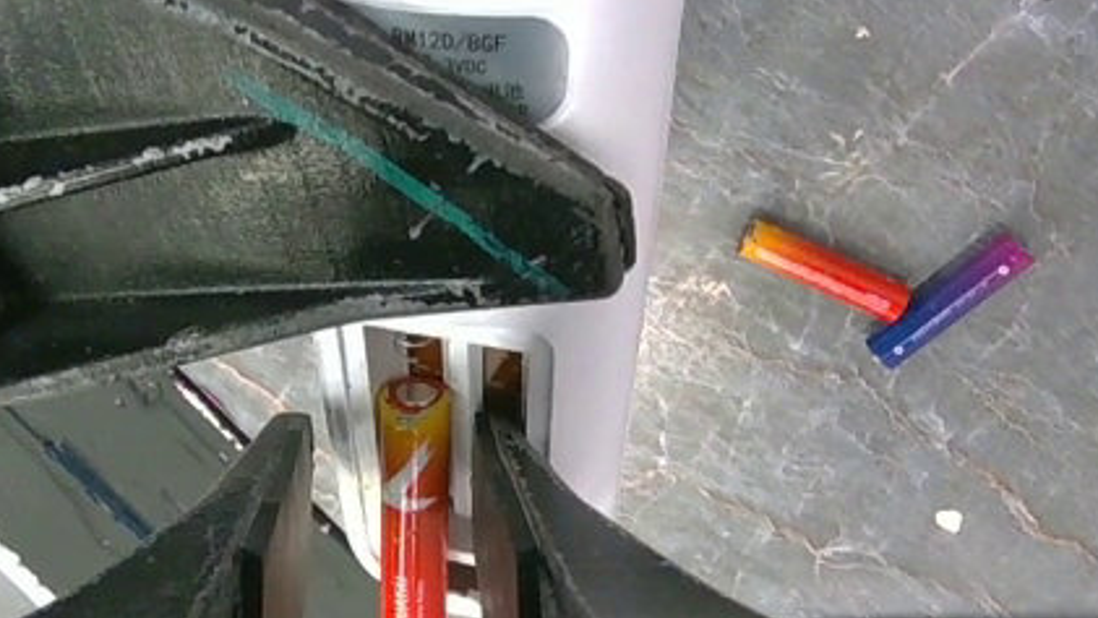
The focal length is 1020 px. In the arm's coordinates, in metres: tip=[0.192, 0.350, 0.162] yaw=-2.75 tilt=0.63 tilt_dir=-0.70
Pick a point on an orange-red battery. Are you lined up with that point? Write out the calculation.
Orange-red battery: at (415, 408)
Spot straight below the gripper: (386, 431)
Gap right in the image ~ 0.007 m
Gap up in the image ~ 0.009 m
Image right, in the arm's axes = (cos(yaw), sin(yaw)) = (cos(-2.75), sin(-2.75)) = (-0.924, -0.382)
Image up, in the arm's axes = (-sin(yaw), cos(yaw)) = (0.382, -0.924)
Move = gap right * image right + gap up * image up = 0.007 * (-0.924, -0.382) + 0.009 * (0.382, -0.924) = (-0.003, -0.011) m
Goal = tip + move = (0.192, 0.350) + (-0.003, -0.011) = (0.189, 0.339) m
Length of the move = sqrt((-0.003)**2 + (-0.011)**2) = 0.011 m
Lined up (within 0.02 m)? 0.011 < 0.02, so yes
